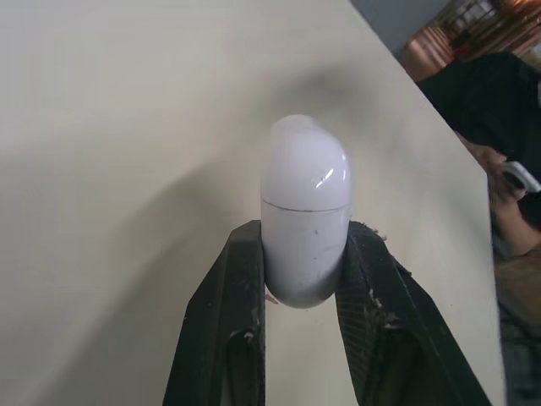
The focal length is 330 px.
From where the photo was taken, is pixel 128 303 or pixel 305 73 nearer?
pixel 128 303

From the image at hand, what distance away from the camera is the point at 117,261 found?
0.102 meters

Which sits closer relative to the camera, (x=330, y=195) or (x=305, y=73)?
(x=330, y=195)

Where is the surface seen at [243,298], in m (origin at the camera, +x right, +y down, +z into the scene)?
(-0.005, 0.018, 0.063)

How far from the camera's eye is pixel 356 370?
0.228 feet

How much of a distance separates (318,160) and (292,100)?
6.73 inches

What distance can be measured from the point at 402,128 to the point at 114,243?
0.326 metres

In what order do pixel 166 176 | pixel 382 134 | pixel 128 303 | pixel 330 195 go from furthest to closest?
pixel 382 134 > pixel 166 176 > pixel 128 303 > pixel 330 195

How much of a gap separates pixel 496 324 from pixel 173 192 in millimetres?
274

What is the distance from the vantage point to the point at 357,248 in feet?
0.235

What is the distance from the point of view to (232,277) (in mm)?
66

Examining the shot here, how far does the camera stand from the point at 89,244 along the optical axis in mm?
99

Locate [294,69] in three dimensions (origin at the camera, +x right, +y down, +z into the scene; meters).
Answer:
(0.017, -0.103, 0.256)

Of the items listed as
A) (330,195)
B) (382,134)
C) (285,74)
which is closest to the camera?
(330,195)

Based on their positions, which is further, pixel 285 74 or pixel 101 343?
pixel 285 74

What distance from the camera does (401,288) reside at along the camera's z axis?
0.212ft

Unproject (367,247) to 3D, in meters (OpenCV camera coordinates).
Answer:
(0.021, 0.009, 0.072)

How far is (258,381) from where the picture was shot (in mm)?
62

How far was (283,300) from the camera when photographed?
0.079 metres

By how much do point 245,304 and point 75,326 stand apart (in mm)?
55

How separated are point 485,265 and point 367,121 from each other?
0.575 feet

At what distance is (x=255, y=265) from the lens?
0.226ft
